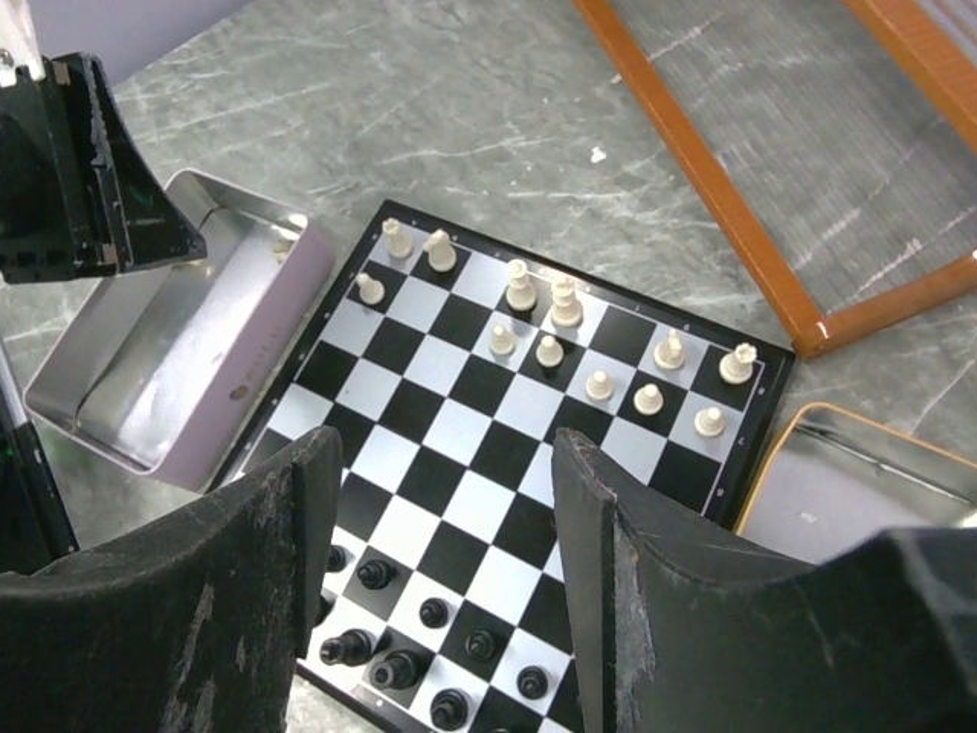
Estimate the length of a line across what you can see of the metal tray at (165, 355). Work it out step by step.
True size ≈ 20.1 cm
Opposite edges: (106, 455), (257, 195)
Size in pixels = √((257 - 106)² + (455 - 195)²) = 301 px
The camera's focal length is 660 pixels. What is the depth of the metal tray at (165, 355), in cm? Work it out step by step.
Depth = focal length · true size / size in pixels = 660 · 20.1 / 301 = 44.1 cm
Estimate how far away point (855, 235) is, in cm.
41.3
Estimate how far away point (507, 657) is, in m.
0.34
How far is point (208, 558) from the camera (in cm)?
7.6
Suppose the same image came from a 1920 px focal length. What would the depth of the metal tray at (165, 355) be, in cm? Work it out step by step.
Depth = focal length · true size / size in pixels = 1920 · 20.1 / 301 = 128.2 cm
